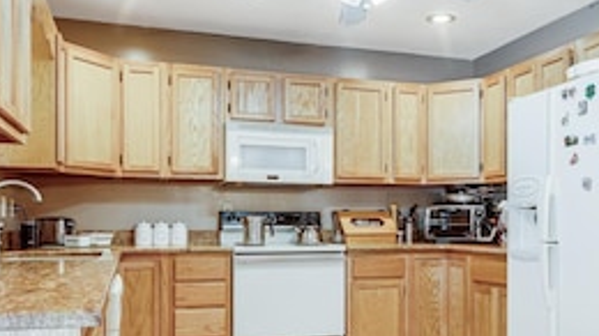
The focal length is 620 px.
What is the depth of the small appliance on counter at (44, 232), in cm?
388.3
